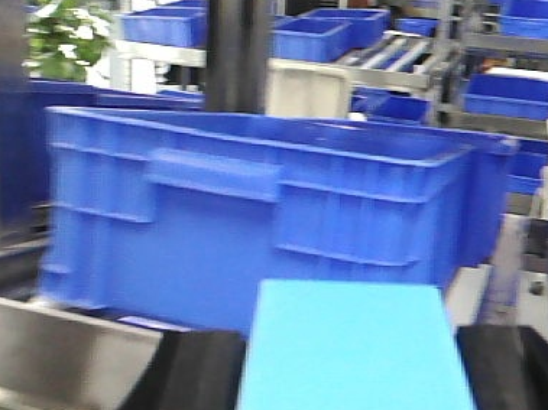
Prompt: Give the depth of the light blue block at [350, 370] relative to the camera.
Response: Roughly 95 millimeters from the viewpoint.

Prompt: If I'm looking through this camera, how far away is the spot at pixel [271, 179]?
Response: About 519 millimeters from the camera.

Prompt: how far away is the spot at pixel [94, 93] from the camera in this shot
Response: That's 1160 millimeters.

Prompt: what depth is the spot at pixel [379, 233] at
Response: Close to 501 millimeters.

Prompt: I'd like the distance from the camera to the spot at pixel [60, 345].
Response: Maybe 566 millimeters.

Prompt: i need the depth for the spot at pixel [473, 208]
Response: Approximately 815 millimeters.

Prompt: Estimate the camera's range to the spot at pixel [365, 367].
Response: Approximately 95 millimeters.

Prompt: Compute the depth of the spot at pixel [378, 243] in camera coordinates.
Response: Around 504 millimeters.

